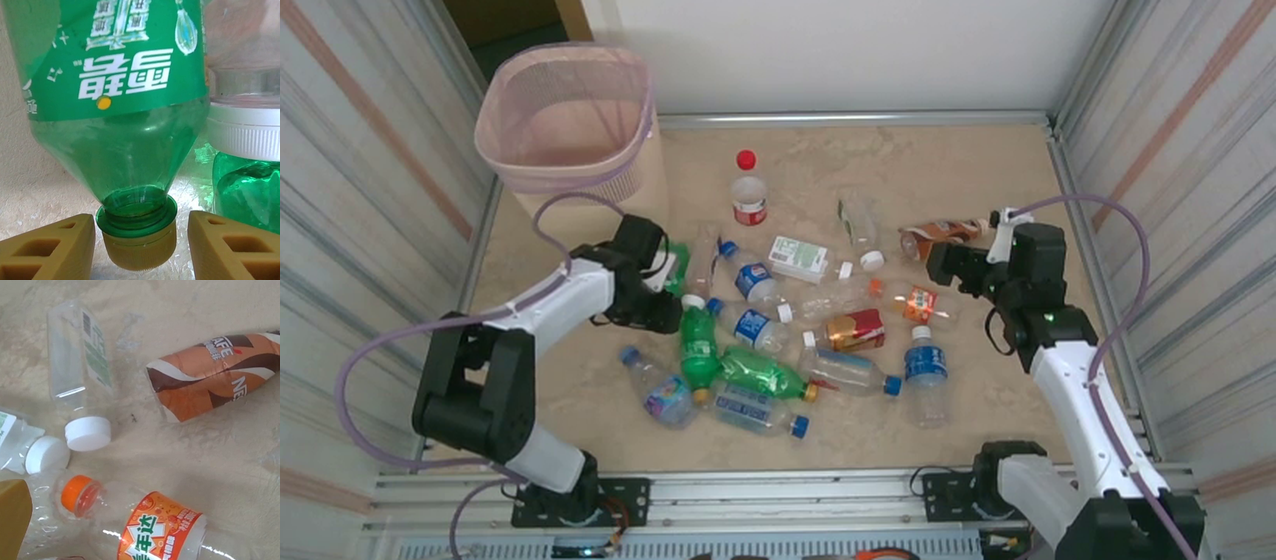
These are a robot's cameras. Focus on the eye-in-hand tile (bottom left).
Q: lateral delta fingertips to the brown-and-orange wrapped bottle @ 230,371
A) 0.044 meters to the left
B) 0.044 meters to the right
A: B
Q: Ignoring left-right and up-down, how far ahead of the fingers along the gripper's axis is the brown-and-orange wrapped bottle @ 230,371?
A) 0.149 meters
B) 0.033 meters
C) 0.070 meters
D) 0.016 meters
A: A
